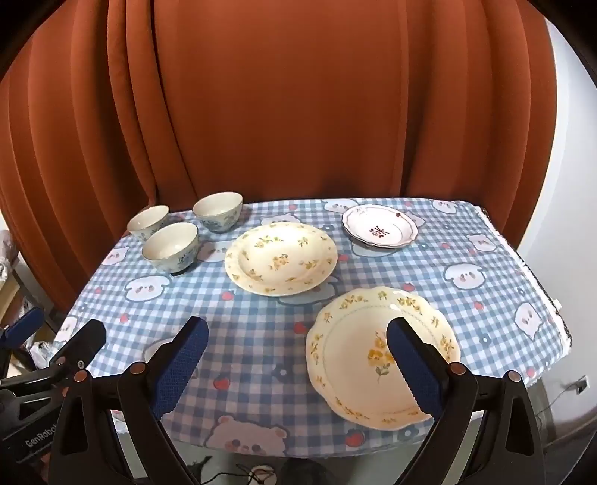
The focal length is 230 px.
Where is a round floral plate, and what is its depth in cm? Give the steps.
Position in the image: (276, 258)
Edge pixels: (224, 259), (337, 259)
Size in the image = 337 - 224 = 113 px
Actual size ≈ 20.4 cm
Distance from the camera = focal length * actual size / size in the image = 230 * 20.4 / 113 = 41.5 cm
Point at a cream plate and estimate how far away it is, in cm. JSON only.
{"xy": [380, 226], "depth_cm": 52.2}
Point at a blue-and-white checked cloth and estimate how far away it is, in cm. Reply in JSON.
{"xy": [249, 398], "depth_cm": 24.9}
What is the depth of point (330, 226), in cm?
54.3
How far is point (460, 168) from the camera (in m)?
0.562
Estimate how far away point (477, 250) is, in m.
0.450
